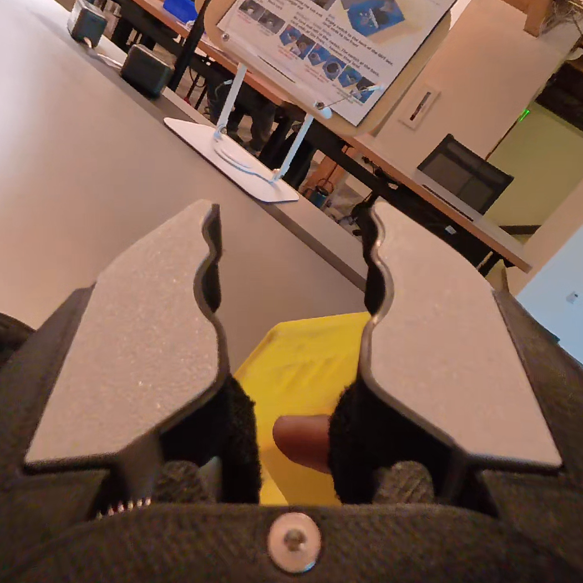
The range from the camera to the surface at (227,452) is 19.3 cm.
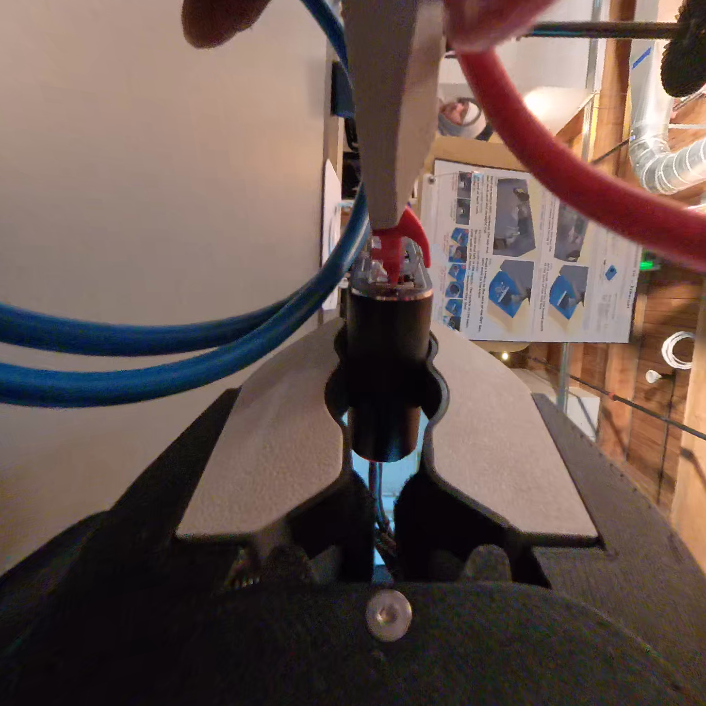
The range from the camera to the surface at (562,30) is 134.3 cm.
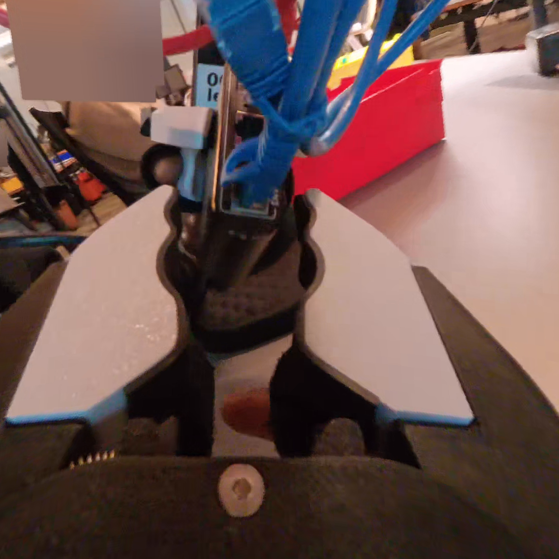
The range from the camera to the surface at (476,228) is 35.1 cm.
